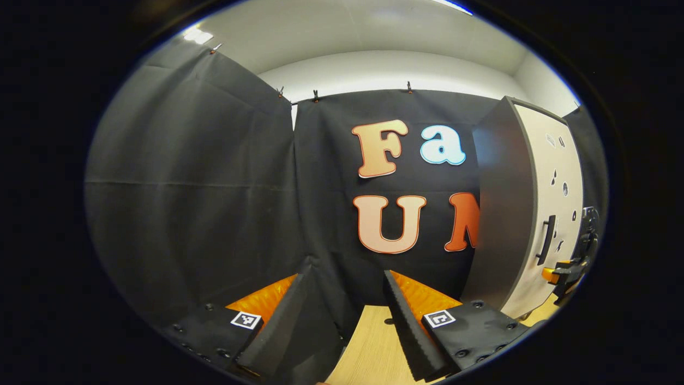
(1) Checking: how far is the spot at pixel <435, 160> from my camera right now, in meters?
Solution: 0.755
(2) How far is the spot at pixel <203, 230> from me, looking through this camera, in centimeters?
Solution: 37.2
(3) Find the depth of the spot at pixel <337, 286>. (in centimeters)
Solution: 89.6
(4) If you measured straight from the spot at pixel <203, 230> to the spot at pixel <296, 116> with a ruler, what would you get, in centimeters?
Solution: 87.2
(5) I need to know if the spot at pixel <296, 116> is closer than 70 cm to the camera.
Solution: no
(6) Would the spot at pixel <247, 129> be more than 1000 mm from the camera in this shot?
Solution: no
